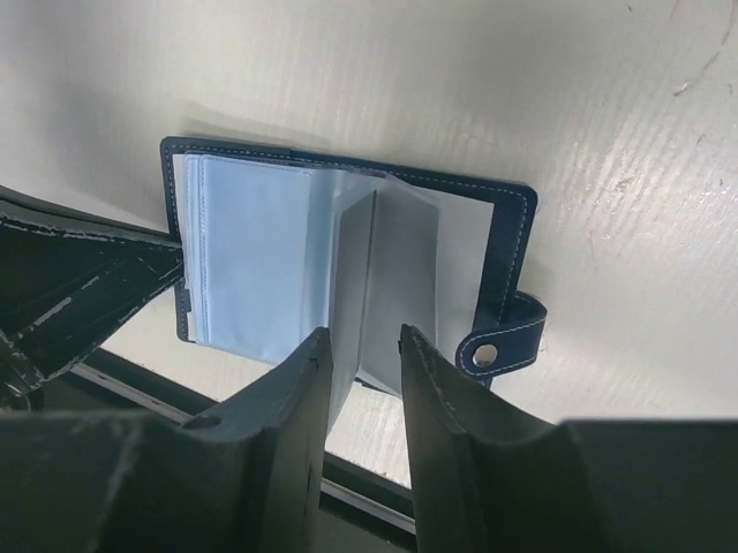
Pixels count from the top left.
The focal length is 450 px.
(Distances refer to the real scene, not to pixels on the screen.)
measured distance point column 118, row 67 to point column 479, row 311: 19.9 cm
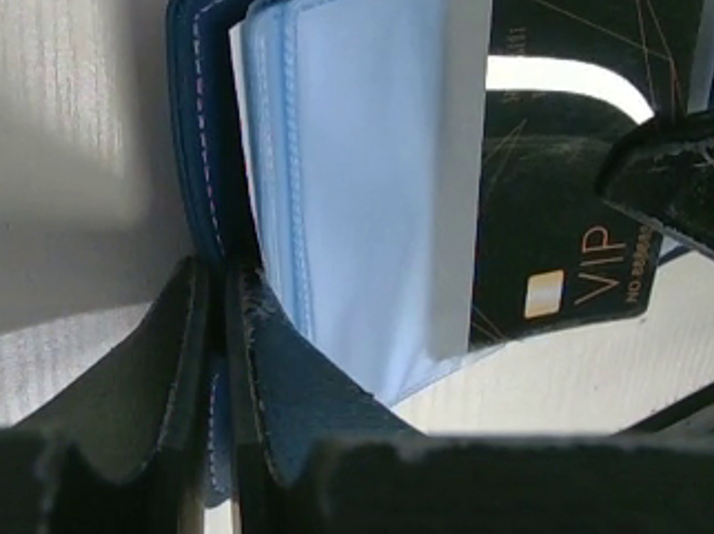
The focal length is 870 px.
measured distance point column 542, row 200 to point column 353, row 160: 5.2 cm
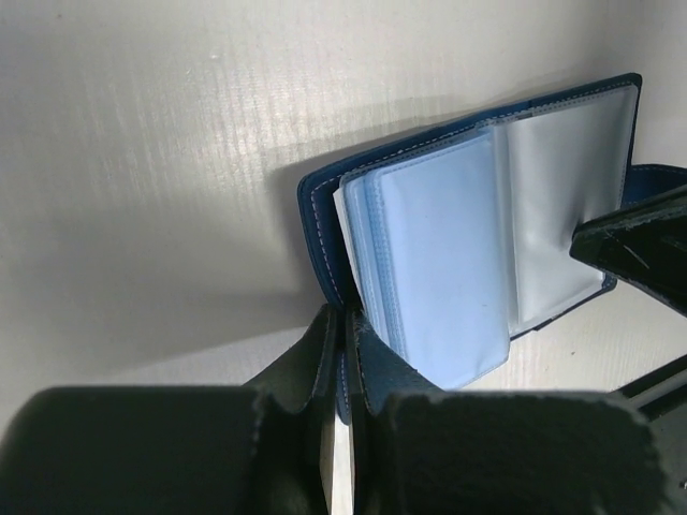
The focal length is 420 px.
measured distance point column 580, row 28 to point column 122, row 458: 19.7 cm
